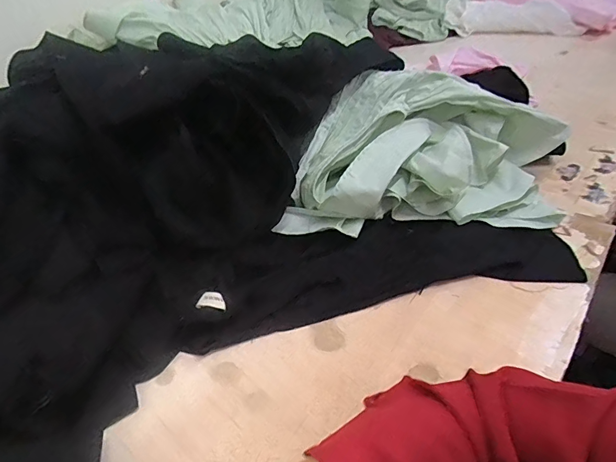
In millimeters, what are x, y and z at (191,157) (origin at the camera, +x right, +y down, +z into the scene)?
(-159, -101, 559)

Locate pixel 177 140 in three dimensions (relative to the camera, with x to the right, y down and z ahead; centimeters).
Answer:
(-17.7, -12.2, 55.6)

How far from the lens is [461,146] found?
58.4 centimetres

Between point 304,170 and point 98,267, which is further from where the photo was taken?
point 304,170

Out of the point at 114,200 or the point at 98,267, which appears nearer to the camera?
the point at 98,267

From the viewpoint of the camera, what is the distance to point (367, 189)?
1.847 feet

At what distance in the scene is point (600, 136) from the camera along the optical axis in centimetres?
82.0

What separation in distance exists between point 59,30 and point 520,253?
1.051m

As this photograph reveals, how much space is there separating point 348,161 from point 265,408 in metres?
0.360

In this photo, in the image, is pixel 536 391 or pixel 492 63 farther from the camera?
pixel 492 63

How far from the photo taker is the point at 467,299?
516 mm

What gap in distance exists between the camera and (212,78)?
0.543 metres

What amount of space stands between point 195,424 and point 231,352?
0.292 feet

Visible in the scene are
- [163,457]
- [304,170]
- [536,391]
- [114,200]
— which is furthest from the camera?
[304,170]

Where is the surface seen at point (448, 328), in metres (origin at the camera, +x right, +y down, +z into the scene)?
(0.165, 0.115, 0.483)

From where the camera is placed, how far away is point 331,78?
63.7 cm

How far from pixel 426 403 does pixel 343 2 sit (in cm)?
130.2

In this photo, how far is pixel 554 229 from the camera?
1.993 ft

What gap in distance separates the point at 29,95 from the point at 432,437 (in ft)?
1.955

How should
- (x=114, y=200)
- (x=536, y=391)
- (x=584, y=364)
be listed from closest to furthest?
1. (x=536, y=391)
2. (x=114, y=200)
3. (x=584, y=364)

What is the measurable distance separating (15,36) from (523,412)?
3.778ft

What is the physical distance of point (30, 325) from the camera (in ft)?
1.365

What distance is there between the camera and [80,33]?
3.144 ft
